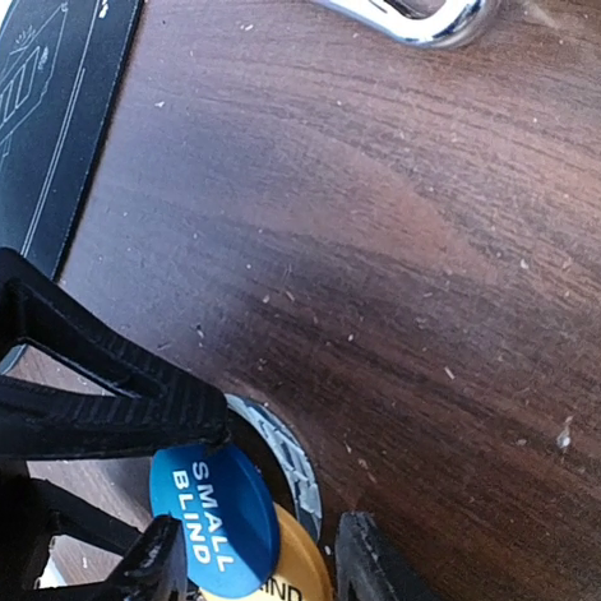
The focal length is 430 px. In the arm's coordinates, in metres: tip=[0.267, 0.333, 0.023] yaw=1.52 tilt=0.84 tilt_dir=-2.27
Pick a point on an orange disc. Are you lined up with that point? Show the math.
Orange disc: pixel (294, 586)
Going straight down, the gripper lands at: (261, 535)
Gap right in the image ~ 0.008 m
Gap up in the image ~ -0.013 m
Image right, in the arm's axes = (cos(yaw), sin(yaw)) = (cos(1.52), sin(1.52)) = (0.051, 0.999)
Image up, in the arm's axes = (-sin(yaw), cos(yaw)) = (-0.999, 0.051)
Move = gap right * image right + gap up * image up = 0.008 * (0.051, 0.999) + (-0.013) * (-0.999, 0.051) = (0.013, 0.007) m
Target = tip + move = (0.267, 0.333) + (0.013, 0.007) = (0.280, 0.340) m
Distance to move = sqrt(0.013**2 + 0.007**2) = 0.015 m
Lined up (within 0.02 m)? 0.015 < 0.02, so yes
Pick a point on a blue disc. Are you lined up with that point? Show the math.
Blue disc: pixel (212, 517)
Going straight down, the gripper lands at: (261, 535)
Gap right in the image ~ -0.015 m
Gap up in the image ~ 0.001 m
Image right, in the arm's axes = (cos(yaw), sin(yaw)) = (cos(1.52), sin(1.52)) = (0.051, 0.999)
Image up, in the arm's axes = (-sin(yaw), cos(yaw)) = (-0.999, 0.051)
Move = gap right * image right + gap up * image up = -0.015 * (0.051, 0.999) + 0.001 * (-0.999, 0.051) = (-0.002, -0.015) m
Target = tip + move = (0.267, 0.333) + (-0.002, -0.015) = (0.265, 0.318) m
Distance to move = sqrt((-0.002)**2 + (-0.015)**2) = 0.015 m
Lined up (within 0.02 m)? 0.015 < 0.02, so yes
